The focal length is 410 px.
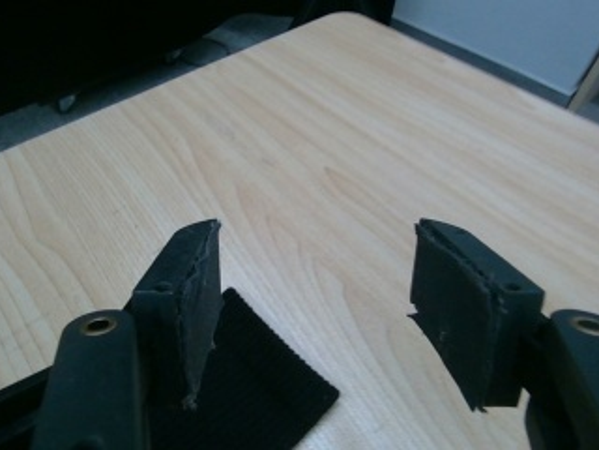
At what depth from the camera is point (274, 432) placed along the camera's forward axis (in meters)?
0.166

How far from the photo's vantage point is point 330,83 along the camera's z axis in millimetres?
326

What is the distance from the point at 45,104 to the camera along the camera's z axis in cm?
124.9

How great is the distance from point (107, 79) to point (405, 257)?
54.98 inches

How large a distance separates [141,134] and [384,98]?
0.182m

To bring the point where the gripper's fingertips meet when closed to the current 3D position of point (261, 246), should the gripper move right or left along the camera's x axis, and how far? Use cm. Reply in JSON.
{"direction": "left", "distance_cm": 2.6}

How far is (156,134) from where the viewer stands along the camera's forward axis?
28.4cm

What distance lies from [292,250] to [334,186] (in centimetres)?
5.5

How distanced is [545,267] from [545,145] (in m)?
0.105

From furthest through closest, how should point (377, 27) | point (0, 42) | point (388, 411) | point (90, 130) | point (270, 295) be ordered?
point (0, 42), point (377, 27), point (90, 130), point (270, 295), point (388, 411)

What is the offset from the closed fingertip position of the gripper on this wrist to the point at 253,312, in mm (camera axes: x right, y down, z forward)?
(-27, 36, 85)

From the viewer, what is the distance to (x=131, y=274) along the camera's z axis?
21.2 cm

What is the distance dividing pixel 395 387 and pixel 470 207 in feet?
0.396

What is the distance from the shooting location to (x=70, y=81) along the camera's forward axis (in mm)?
1249

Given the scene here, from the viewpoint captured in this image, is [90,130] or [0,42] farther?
[0,42]

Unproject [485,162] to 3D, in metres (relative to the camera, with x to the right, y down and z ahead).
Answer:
(0.121, -0.041, 0.270)

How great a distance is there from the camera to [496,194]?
0.828ft

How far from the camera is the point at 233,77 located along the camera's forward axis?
1.078 feet

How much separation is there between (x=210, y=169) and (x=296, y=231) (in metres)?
0.075

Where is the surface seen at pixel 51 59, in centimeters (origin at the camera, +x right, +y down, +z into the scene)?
(-74.0, -49.5, 117.7)

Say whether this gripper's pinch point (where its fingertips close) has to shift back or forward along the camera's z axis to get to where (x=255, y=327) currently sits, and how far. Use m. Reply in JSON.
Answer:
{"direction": "forward", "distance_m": 0.081}

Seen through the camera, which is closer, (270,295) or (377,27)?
(270,295)

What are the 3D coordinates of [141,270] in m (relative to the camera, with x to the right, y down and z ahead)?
(-0.085, 0.025, 0.214)

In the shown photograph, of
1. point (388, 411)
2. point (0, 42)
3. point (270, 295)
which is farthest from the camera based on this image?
point (0, 42)

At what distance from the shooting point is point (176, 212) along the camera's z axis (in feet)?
0.786

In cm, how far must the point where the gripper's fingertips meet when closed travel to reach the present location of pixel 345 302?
9.9

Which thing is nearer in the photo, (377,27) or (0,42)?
(377,27)
